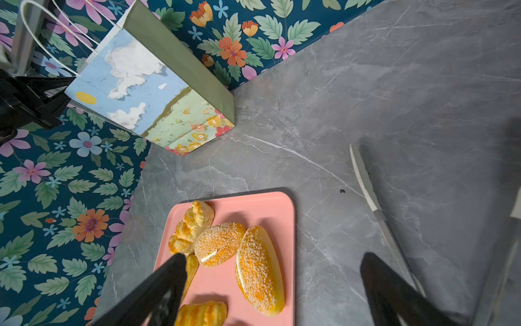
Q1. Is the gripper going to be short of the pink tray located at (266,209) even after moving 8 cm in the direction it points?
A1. Yes.

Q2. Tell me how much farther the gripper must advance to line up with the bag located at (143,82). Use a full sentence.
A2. Along the tool axis, the bag located at (143,82) sits beyond the tool tip by 31.8 cm.

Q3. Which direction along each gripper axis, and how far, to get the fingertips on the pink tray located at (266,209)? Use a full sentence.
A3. The fingertips will meet the pink tray located at (266,209) after a gripper-frame move of 0.7 cm left, 14.1 cm down and 19.4 cm forward.

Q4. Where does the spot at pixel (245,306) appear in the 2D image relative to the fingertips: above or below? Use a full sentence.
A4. In the 2D image, the spot at pixel (245,306) is below the fingertips.

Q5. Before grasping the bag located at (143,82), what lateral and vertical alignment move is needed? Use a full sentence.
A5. Lining up the fingers on the bag located at (143,82) means moving them 24.6 cm left and 5.0 cm up.

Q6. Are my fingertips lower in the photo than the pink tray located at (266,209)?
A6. Yes.

